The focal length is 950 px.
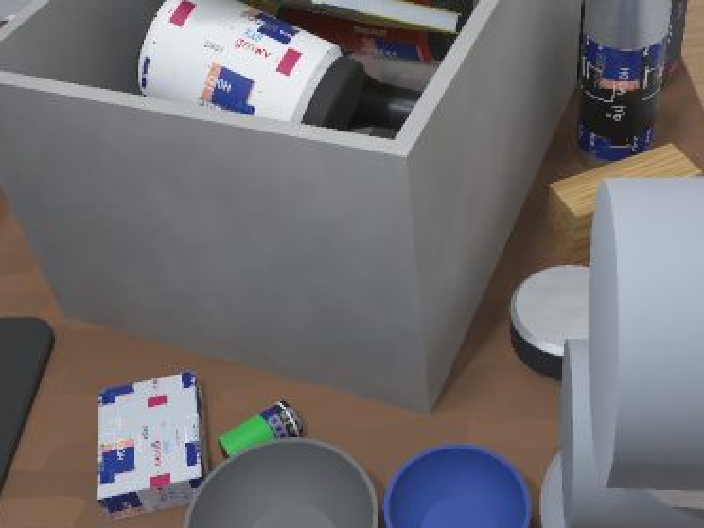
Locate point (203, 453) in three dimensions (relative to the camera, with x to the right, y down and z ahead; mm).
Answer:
(-96, 122, 617)

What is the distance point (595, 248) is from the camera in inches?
13.27

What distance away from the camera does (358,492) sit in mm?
570

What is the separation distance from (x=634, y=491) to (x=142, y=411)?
0.331m

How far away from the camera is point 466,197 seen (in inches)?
23.85

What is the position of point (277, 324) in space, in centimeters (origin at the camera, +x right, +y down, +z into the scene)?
(-4.9, 4.0, 63.2)

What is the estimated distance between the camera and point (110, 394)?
0.644 meters

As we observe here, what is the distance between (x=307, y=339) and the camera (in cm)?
63.0

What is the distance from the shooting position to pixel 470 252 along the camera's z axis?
0.645 m

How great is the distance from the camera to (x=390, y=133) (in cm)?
85.6

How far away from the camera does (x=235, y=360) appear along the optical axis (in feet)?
2.248

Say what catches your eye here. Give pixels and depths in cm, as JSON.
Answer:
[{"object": "bowl", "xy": [457, 511], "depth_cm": 57.7}, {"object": "battery", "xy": [262, 428], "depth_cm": 61.2}, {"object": "box", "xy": [150, 445], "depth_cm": 61.1}, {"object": "bottle", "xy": [623, 50], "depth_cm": 70.4}]

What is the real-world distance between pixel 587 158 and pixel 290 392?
32.5 centimetres
